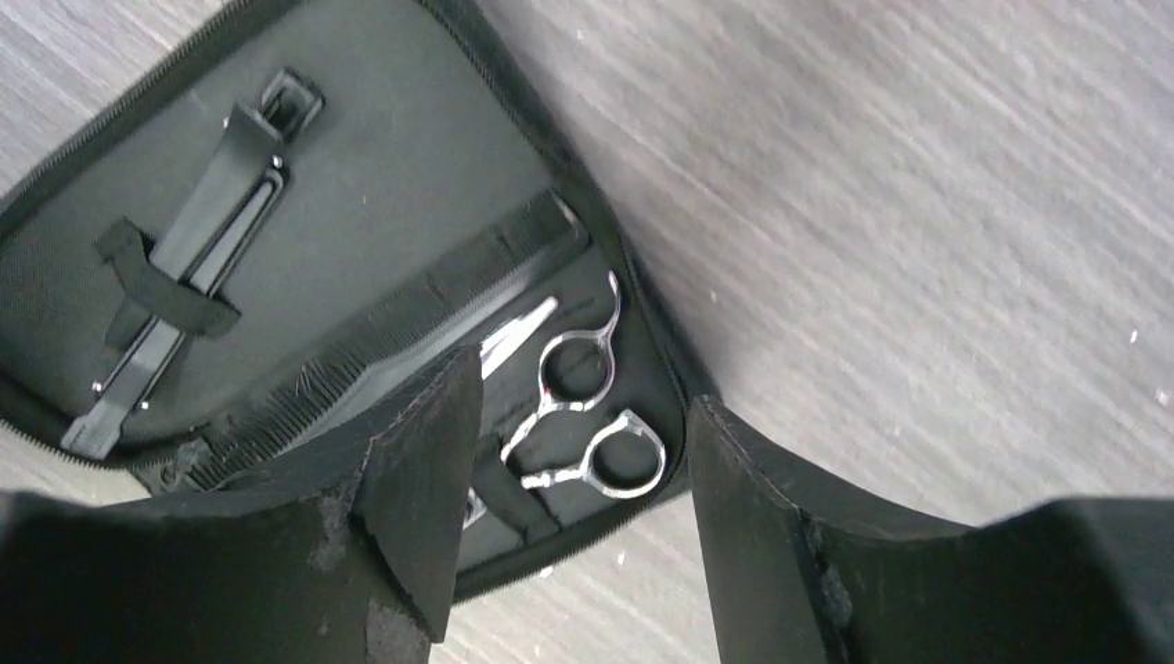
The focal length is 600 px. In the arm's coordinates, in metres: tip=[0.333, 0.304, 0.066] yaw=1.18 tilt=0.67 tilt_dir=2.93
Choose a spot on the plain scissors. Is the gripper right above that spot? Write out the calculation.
Plain scissors: pixel (625, 425)
Going straight down, the gripper lands at: (602, 351)
Offset right in the image ≈ 0.008 m
Offset up in the image ≈ -0.026 m
Image right, in the arm's axes = (cos(yaw), sin(yaw)) = (cos(1.18), sin(1.18)) = (0.381, 0.925)
Image up, in the arm's axes = (-sin(yaw), cos(yaw)) = (-0.925, 0.381)
Move = offset right · image right + offset up · image up = 0.008 · (0.381, 0.925) + (-0.026) · (-0.925, 0.381) = (0.027, -0.003) m
Goal = tip + move = (0.333, 0.304) + (0.027, -0.003) = (0.360, 0.301) m
Length of the move = √(0.027² + (-0.003)²) = 0.027 m
Lined up (within 0.02 m)? 0.027 ≥ 0.02, so no
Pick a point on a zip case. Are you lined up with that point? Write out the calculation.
Zip case: pixel (320, 215)
Going straight down, the gripper lands at: (602, 351)
Offset right in the image ≈ -0.096 m
Offset up in the image ≈ 0.045 m
Image right, in the arm's axes = (cos(yaw), sin(yaw)) = (cos(1.18), sin(1.18)) = (0.381, 0.925)
Image up, in the arm's axes = (-sin(yaw), cos(yaw)) = (-0.925, 0.381)
Move = offset right · image right + offset up · image up = -0.096 · (0.381, 0.925) + 0.045 · (-0.925, 0.381) = (-0.078, -0.072) m
Goal = tip + move = (0.333, 0.304) + (-0.078, -0.072) = (0.255, 0.232) m
Length of the move = √((-0.078)² + (-0.072)²) = 0.106 m
Lined up (within 0.02 m)? 0.106 ≥ 0.02, so no
